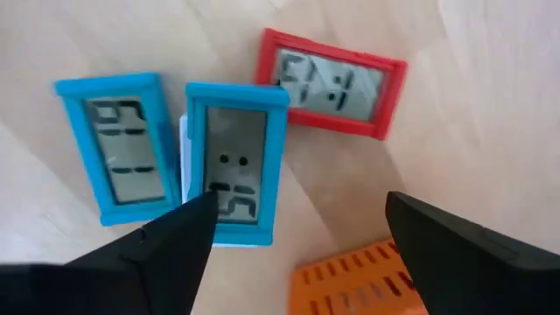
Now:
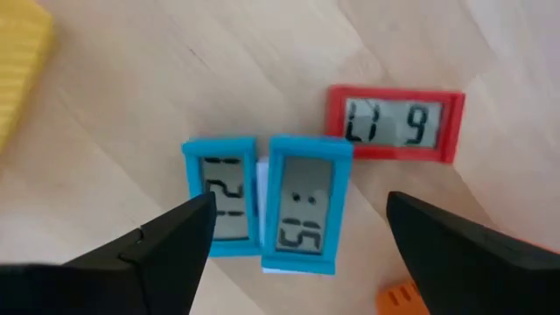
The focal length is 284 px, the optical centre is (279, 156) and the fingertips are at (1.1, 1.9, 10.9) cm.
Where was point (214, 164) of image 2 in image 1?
[106, 109]
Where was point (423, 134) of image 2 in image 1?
[360, 103]
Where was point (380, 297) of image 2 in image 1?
[293, 276]
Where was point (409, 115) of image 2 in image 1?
[346, 78]
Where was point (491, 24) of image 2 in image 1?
out of view
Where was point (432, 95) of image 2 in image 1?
[374, 59]
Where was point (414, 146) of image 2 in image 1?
[348, 116]
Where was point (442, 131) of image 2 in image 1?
[379, 103]
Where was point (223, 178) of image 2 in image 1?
[119, 123]
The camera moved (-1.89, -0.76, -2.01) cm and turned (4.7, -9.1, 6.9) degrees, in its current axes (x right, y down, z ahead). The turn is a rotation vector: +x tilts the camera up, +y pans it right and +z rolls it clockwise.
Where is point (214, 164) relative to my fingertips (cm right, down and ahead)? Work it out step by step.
Match in image 1: (106, 109)
Lens distortion: small
With the camera's turn undone = (106, 109) rotated by (-4.7, 9.1, -6.9) degrees = (161, 152)
Disparity in x = 161 - 214 = -53 px
Pixels from centre = 161 - 279 = -118 px
Depth = (focal length * move right - pixels from centre * move ahead) / disparity = (284 * (-1.89) - (-118) * (-2.01)) / (-53) = (-536.76 - 237.18) / (-53) = -773.94 / (-53) = 14.6 cm
Right of the camera = (x - centre x) * depth / focal length = (214 - 279) * 14.6 / 284 = -3.3 cm
Down from the camera = (y - centre y) * depth / focal length = (164 - 156) * 14.6 / 284 = 0.4 cm
Offset = (right, down, depth) - fingertips = (-3.3, 0.4, 14.6) - (1.1, 1.9, 10.9) = (-4.4, -1.5, 3.7) cm
Between the fingers? no
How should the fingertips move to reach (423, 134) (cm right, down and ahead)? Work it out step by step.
Match in image 1: (360, 103)
Lens distortion: small
With the camera's turn undone = (360, 103) rotated by (-4.7, 9.1, -6.9) degrees = (404, 112)
Disparity in y = 112 - 134 = -22 px
Pixels from centre = 112 - 156 = -44 px
Depth = (focal length * move down - pixels from centre * move ahead) / disparity = (284 * (-0.76) - (-44) * (-2.01)) / (-22) = (-215.84 - 88.44) / (-22) = -304.28 / (-22) = 13.8 cm
Right of the camera = (x - centre x) * depth / focal length = (423 - 279) * 13.8 / 284 = 7.0 cm
Down from the camera = (y - centre y) * depth / focal length = (134 - 156) * 13.8 / 284 = -1.1 cm
Offset = (right, down, depth) - fingertips = (7.0, -1.1, 13.8) - (1.1, 1.9, 10.9) = (5.9, -3.0, 2.9) cm
Between the fingers? no
